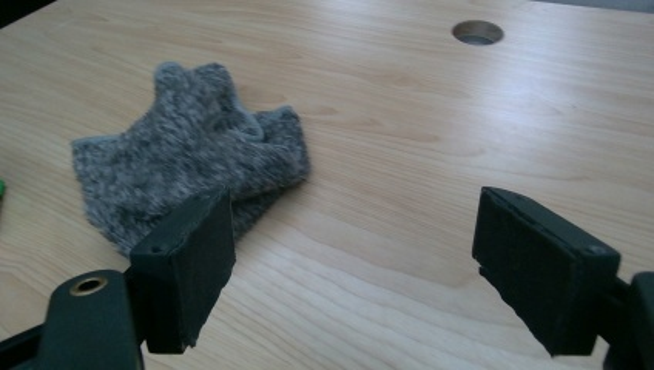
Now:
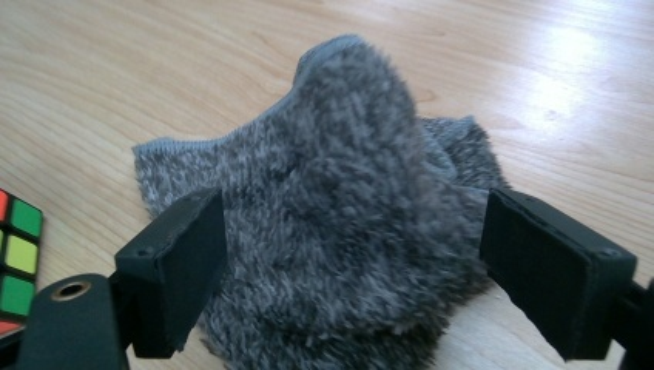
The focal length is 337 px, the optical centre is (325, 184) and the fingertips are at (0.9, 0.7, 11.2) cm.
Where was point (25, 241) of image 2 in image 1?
out of view
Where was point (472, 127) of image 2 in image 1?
[285, 112]
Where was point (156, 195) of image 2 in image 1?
[82, 167]
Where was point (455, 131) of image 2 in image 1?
[275, 115]
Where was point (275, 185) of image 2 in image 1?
[145, 149]
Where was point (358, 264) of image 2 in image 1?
[172, 176]
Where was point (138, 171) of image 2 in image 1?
[73, 157]
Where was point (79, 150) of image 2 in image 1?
[38, 152]
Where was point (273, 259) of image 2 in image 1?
[134, 183]
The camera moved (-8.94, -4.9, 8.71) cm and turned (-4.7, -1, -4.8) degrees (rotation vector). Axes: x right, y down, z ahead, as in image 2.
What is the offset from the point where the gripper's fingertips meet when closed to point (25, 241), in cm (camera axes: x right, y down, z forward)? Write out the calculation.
Same point in image 1: out of view, so can't triangulate
Depth by eye ≈ 14.9 cm
Right of the camera = (x - centre x) × depth / focal length = (25 - 325) × 14.9 / 337 = -13.3 cm
Down from the camera = (y - centre y) × depth / focal length = (241 - 184) × 14.9 / 337 = 2.5 cm
From the fingertips = (right, down, depth) - fingertips = (-13.3, 2.5, 14.9) - (0.9, 0.7, 11.2) = (-14.2, 1.8, 3.7) cm
Is that point where the fingertips would close? no
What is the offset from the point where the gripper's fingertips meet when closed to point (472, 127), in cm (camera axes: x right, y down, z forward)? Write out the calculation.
Same point in image 1: (285, 112)
Lens distortion: small
With the camera's turn undone = (285, 112) rotated by (4.7, 1, 4.8) degrees = (298, 80)
Parallax in x = 298 - 472 = -174 px
Pixels from centre = 298 - 325 = -27 px
Depth = (focal length × move right - pixels from centre × move ahead) / parallax = (337 × (-8.94) - (-27) × 8.71) / (-174) = (-3012.78 - (-235.17)) / (-174) = -2777.61 / (-174) = 16.0 cm
Right of the camera = (x - centre x) × depth / focal length = (472 - 325) × 16.0 / 337 = 7.0 cm
Down from the camera = (y - centre y) × depth / focal length = (127 - 184) × 16.0 / 337 = -2.7 cm
From the fingertips = (right, down, depth) - fingertips = (7.0, -2.7, 16.0) - (0.9, 0.7, 11.2) = (6.1, -3.4, 4.8) cm
Is that point where the fingertips would close? no
